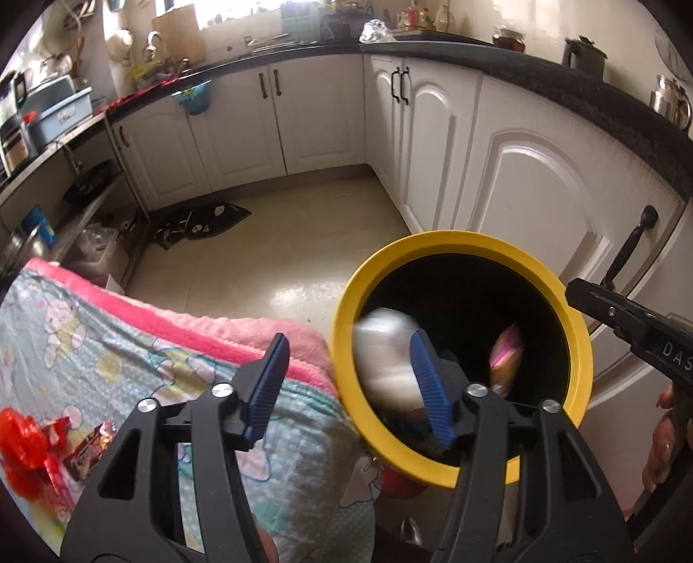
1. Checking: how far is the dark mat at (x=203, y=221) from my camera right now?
It's roughly 121.4 cm from the lens.
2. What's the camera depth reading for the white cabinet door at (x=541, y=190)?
Looks like 29.7 cm.
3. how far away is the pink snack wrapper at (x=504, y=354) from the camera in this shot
Depth: 28.2 cm.
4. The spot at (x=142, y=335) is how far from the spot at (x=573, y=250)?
They're about 48.3 cm apart.
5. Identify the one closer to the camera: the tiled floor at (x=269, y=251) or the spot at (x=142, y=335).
The closer one is the spot at (x=142, y=335).
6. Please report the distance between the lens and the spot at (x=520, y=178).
That's 33.6 cm.
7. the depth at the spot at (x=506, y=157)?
Estimated at 35.2 cm.
